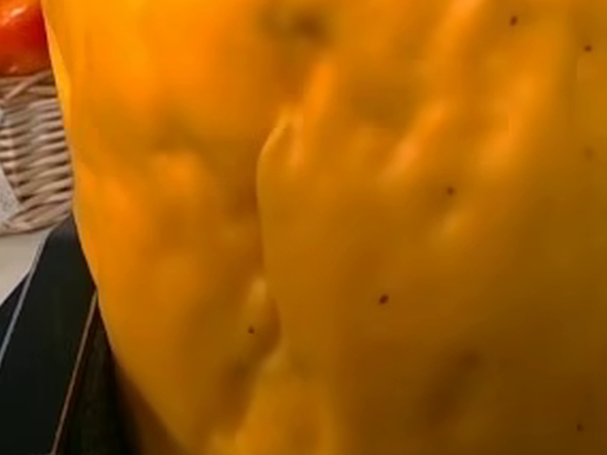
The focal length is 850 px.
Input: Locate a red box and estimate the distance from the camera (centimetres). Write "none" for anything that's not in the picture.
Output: none
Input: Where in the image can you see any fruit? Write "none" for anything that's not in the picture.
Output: (375, 80)
